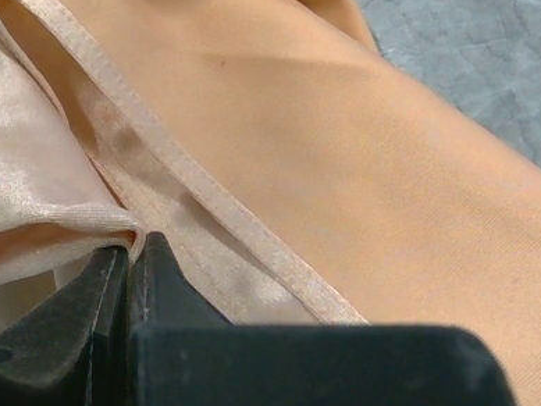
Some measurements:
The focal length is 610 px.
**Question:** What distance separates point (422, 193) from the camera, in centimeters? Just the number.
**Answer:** 16.3

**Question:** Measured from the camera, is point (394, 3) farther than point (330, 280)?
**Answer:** yes

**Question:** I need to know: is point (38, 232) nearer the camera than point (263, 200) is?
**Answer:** yes

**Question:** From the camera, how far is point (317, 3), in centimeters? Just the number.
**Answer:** 18.0

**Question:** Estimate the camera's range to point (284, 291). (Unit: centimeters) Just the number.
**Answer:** 16.0

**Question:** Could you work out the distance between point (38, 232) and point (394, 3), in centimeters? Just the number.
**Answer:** 12.9

